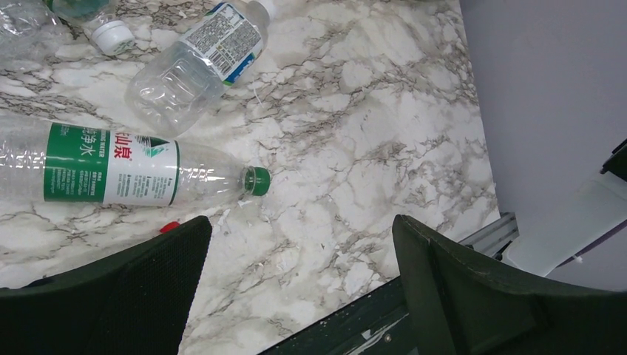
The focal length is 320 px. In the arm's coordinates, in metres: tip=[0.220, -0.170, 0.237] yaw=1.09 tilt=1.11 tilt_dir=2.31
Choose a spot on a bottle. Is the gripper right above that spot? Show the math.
Bottle: pixel (181, 83)
Going straight down, the gripper lands at: (179, 221)
Error right in the picture ≈ -0.020 m
Error up in the picture ≈ 0.124 m
Picture right, in the arm's axes = (cos(yaw), sin(yaw)) = (cos(1.09), sin(1.09)) = (0.462, 0.887)
Picture up, in the arm's axes = (-sin(yaw), cos(yaw)) = (-0.887, 0.462)
Move = error right × picture right + error up × picture up = -0.020 × (0.462, 0.887) + 0.124 × (-0.887, 0.462) = (-0.119, 0.040) m
Target = tip + move = (0.220, -0.170) + (-0.119, 0.040) = (0.101, -0.130) m
Length of the move = √((-0.119)² + 0.040²) = 0.126 m
Lined up (within 0.02 m)? 0.126 ≥ 0.02, so no
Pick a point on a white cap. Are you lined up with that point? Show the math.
White cap: pixel (112, 36)
Going straight down, the gripper lands at: (179, 221)
Error right in the picture ≈ -0.075 m
Error up in the picture ≈ 0.158 m
Picture right, in the arm's axes = (cos(yaw), sin(yaw)) = (cos(1.09), sin(1.09)) = (0.462, 0.887)
Picture up, in the arm's axes = (-sin(yaw), cos(yaw)) = (-0.887, 0.462)
Move = error right × picture right + error up × picture up = -0.075 × (0.462, 0.887) + 0.158 × (-0.887, 0.462) = (-0.175, 0.006) m
Target = tip + move = (0.220, -0.170) + (-0.175, 0.006) = (0.045, -0.164) m
Length of the move = √((-0.175)² + 0.006²) = 0.175 m
Lined up (within 0.02 m)? 0.175 ≥ 0.02, so no
